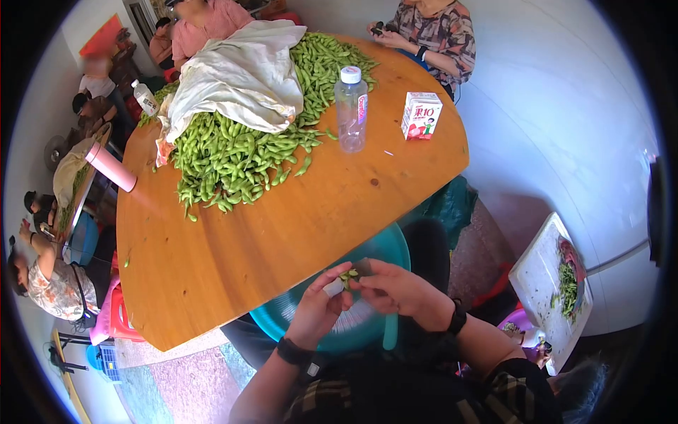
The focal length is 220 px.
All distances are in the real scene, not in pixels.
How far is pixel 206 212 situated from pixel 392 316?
1.373ft

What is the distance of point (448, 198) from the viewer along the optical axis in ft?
3.57

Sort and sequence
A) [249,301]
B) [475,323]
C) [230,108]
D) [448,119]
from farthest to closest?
[448,119] > [230,108] > [249,301] > [475,323]

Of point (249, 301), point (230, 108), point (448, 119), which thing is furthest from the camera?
point (448, 119)

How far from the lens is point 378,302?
1.037ft

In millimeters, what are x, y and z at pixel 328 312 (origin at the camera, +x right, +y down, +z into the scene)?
(-11, 171, 339)

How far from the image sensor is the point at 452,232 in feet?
3.53

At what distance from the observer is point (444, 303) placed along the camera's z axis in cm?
27.6

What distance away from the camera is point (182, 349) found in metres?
0.87

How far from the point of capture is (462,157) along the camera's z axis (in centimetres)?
42.5

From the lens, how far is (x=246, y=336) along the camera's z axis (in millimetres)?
433

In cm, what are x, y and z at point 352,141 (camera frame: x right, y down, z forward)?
(3.8, -15.2, 45.3)

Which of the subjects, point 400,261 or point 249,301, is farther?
point 400,261

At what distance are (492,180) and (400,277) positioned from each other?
1281mm

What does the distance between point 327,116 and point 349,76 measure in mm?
218

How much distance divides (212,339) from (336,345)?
3.167ft

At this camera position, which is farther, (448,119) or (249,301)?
(448,119)

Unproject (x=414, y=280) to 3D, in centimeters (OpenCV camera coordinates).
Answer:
(11.8, 10.2, 29.6)

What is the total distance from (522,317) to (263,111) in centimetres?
124.3

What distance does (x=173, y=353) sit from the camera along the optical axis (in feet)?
2.78

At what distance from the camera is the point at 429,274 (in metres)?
0.46

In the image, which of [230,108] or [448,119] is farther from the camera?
[448,119]

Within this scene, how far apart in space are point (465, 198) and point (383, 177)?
98.8cm
